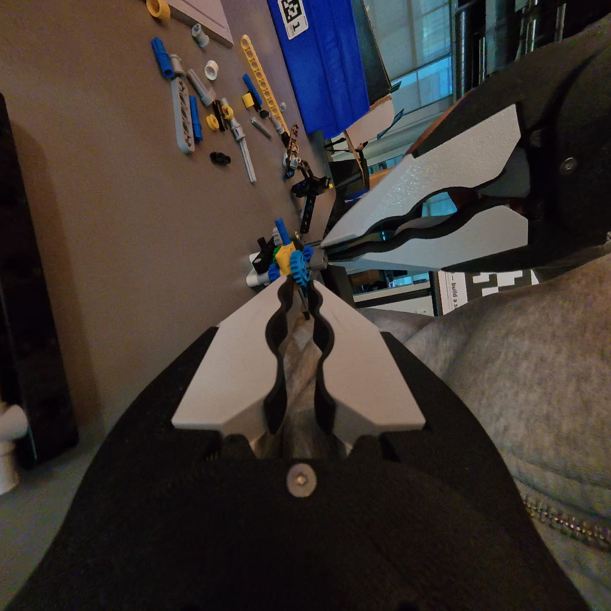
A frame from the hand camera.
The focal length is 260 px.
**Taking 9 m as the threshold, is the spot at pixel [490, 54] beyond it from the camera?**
no

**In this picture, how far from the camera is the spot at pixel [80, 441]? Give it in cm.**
Looks like 6.8 cm.

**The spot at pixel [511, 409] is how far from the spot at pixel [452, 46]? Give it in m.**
Around 6.522 m, point to point.

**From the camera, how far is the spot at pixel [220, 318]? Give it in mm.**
130 mm or so.

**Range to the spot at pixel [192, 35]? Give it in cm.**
About 15.4 cm from the camera.

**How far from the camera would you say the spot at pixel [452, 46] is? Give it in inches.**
Approximately 169.8 in.

